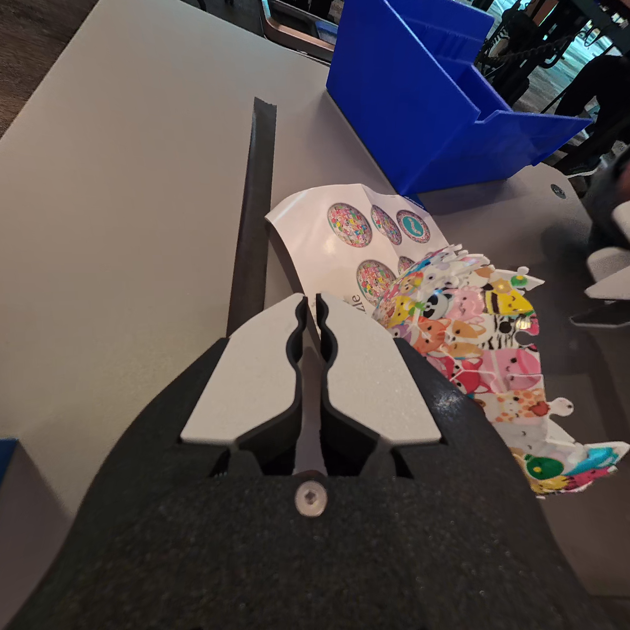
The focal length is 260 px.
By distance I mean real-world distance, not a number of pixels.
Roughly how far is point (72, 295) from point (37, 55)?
1584mm

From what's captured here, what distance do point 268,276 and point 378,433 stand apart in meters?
0.161

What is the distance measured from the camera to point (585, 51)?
359.2 cm

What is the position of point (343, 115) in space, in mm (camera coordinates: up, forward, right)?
(251, 333, 35)

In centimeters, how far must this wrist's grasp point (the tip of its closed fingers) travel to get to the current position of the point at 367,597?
11.7

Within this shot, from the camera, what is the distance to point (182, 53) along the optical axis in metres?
0.275

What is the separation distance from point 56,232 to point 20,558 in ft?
0.550

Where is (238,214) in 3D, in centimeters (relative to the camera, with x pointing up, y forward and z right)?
(8.3, 21.9, -6.3)

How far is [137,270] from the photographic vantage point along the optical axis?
174 millimetres

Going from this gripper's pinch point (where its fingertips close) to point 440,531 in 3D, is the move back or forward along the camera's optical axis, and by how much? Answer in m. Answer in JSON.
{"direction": "back", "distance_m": 0.098}

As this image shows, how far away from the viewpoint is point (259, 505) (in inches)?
1.89

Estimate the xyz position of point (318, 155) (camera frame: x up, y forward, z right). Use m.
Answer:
(0.172, 0.286, 0.004)

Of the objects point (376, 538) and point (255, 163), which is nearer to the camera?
point (376, 538)

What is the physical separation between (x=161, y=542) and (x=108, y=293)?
16.5 cm

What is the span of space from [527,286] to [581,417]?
265 millimetres

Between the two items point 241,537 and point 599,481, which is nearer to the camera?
point 241,537

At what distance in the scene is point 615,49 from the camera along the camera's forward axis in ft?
7.123

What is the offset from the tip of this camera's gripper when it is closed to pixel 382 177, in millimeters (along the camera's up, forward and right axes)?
(152, 167, 80)

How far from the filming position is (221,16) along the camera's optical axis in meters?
1.521

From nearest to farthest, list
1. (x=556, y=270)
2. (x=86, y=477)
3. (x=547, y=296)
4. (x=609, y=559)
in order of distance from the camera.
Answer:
1. (x=86, y=477)
2. (x=609, y=559)
3. (x=547, y=296)
4. (x=556, y=270)

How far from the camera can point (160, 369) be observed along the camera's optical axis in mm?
156

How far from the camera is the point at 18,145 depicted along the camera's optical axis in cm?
17.9

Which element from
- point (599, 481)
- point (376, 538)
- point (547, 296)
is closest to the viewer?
point (376, 538)

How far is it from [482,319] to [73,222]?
23.9 cm

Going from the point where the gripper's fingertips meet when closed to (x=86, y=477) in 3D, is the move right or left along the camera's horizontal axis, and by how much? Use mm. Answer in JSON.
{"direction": "left", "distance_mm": 109}

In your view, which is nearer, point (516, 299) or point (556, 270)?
point (516, 299)

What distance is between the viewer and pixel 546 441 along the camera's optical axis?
9.2 cm
